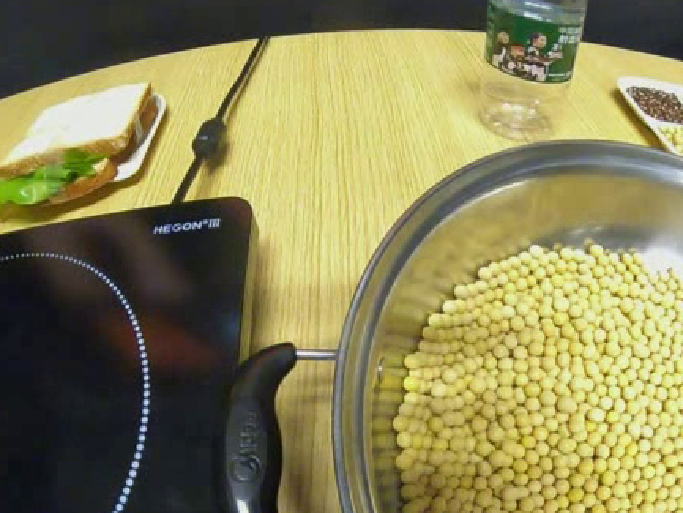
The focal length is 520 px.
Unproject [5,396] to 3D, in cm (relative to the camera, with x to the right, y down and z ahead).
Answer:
(-14.6, 6.3, 17.6)

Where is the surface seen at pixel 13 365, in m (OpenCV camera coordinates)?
(-0.146, 0.049, 0.187)

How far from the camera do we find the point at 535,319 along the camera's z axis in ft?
0.742

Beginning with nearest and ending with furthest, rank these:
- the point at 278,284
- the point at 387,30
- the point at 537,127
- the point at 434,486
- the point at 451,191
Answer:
the point at 434,486, the point at 451,191, the point at 278,284, the point at 537,127, the point at 387,30

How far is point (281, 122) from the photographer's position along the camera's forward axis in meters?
0.389

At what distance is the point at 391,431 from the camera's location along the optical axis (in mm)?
193

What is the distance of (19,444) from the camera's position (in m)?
0.162

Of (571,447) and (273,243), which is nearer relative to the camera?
(571,447)

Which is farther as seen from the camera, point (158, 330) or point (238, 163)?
point (238, 163)

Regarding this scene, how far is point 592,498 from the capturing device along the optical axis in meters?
0.170

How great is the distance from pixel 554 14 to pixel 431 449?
0.945ft

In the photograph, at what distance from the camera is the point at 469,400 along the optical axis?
203 mm

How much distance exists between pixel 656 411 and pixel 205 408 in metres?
0.204

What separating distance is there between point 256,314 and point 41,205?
0.193 meters

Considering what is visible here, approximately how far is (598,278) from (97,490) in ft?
0.838

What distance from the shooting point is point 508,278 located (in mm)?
238

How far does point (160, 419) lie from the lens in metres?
0.170

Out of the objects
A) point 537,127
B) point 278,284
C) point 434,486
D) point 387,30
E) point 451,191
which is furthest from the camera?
point 387,30

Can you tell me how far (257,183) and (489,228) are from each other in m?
0.169

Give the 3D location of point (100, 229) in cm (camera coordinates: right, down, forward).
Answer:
(-12.2, -2.0, 23.9)

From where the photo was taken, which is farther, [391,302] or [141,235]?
[141,235]

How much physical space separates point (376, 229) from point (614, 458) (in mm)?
191

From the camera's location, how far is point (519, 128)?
344 mm
